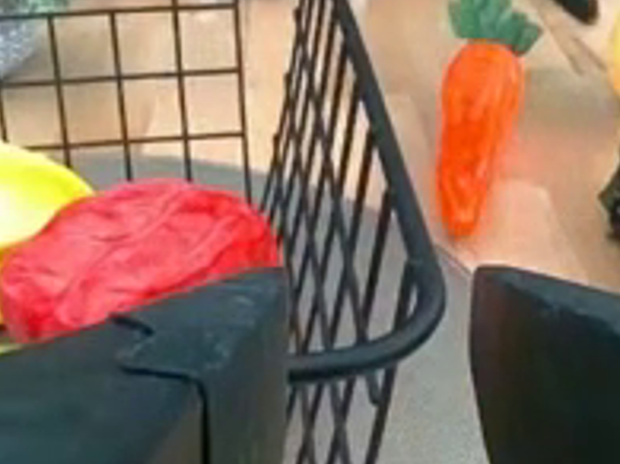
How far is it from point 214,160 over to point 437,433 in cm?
21.4 cm
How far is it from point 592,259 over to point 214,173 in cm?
18.6 cm
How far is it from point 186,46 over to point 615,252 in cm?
31.1 cm
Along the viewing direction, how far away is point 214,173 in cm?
50.7 cm
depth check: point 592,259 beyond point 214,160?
no
